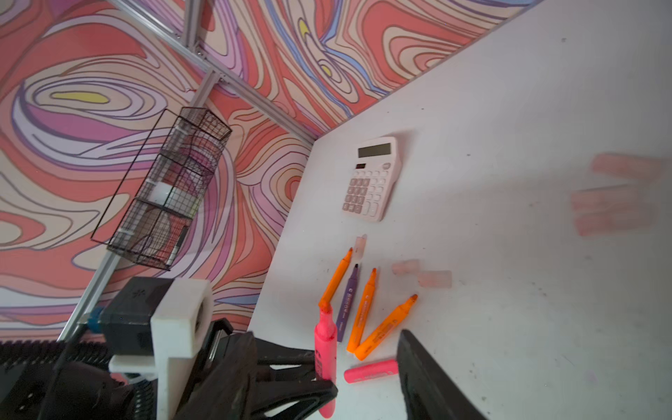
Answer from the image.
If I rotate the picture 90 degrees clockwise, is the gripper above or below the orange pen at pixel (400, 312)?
Above
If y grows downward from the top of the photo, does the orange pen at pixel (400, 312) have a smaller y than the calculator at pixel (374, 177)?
No
